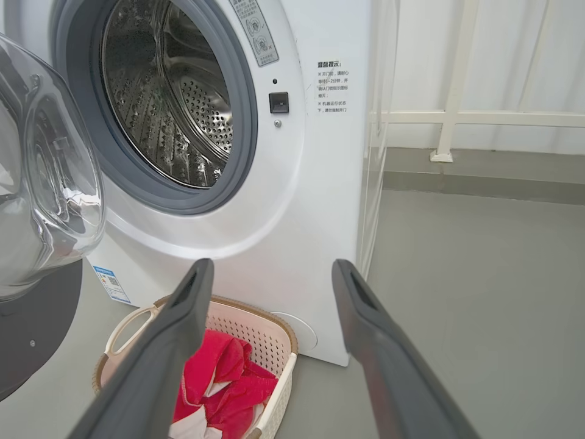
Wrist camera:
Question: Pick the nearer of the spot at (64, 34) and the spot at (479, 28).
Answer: the spot at (64, 34)

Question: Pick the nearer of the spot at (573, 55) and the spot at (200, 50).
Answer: the spot at (200, 50)

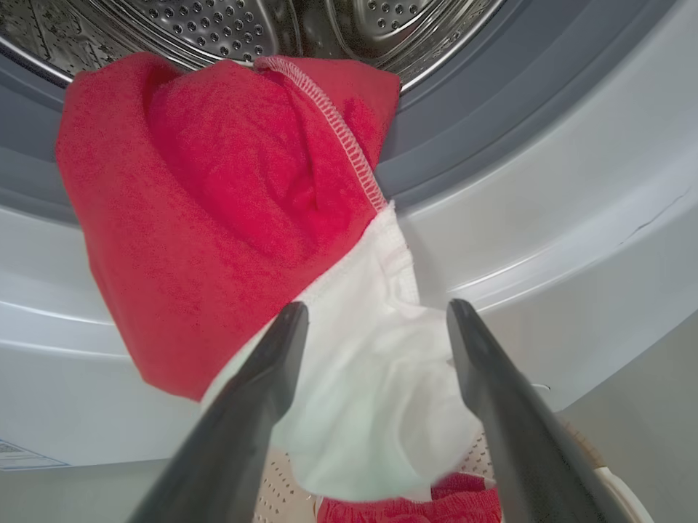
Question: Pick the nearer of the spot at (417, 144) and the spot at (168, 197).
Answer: the spot at (168, 197)

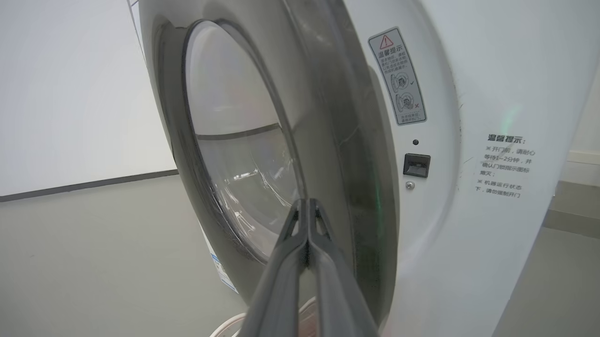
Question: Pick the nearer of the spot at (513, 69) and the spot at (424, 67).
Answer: the spot at (513, 69)

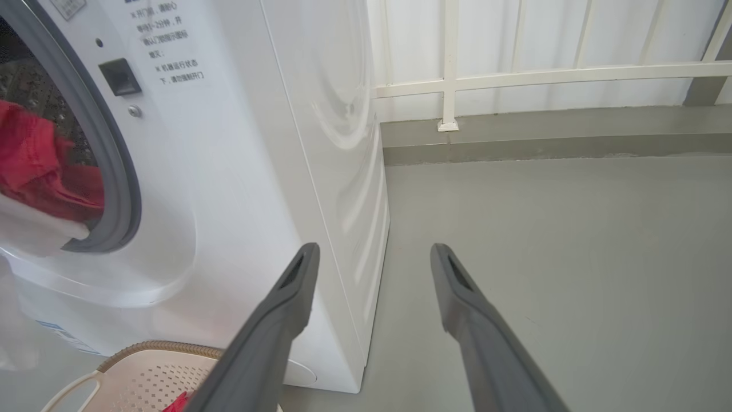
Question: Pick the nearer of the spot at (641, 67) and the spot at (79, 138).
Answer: the spot at (79, 138)

